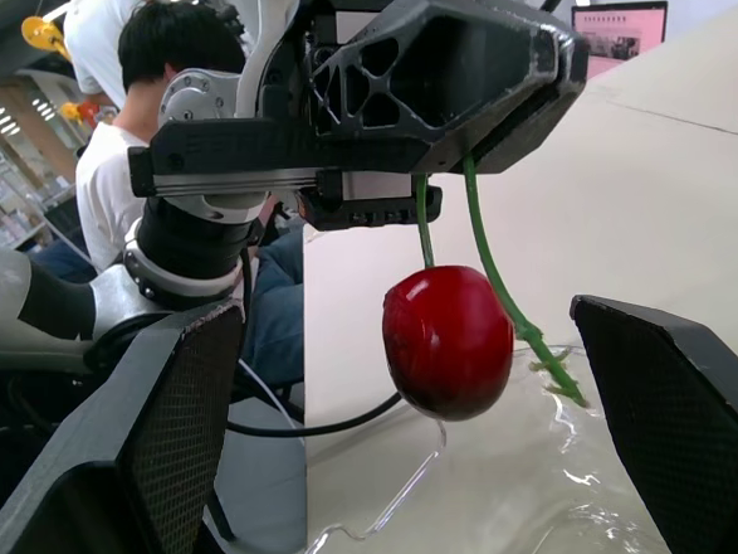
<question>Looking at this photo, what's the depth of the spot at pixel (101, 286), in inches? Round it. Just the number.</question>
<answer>12</answer>
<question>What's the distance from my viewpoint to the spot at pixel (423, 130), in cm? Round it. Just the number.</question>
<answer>8</answer>
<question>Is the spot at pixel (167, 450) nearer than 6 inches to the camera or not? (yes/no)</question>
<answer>yes</answer>
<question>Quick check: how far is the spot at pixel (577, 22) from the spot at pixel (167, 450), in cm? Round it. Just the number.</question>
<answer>118</answer>
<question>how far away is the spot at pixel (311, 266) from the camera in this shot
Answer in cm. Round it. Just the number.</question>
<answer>57</answer>
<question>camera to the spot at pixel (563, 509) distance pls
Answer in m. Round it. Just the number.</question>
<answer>0.22</answer>
